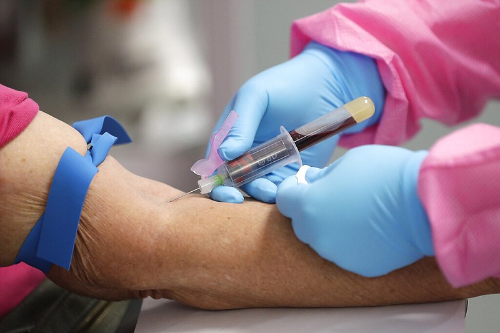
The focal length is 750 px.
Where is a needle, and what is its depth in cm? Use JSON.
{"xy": [183, 195], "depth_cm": 46.3}
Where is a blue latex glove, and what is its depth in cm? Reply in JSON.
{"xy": [296, 109], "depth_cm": 50.9}
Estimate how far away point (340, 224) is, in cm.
38.0
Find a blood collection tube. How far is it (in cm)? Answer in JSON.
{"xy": [288, 146], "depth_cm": 46.0}
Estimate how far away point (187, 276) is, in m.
0.424
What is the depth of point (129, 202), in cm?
42.7
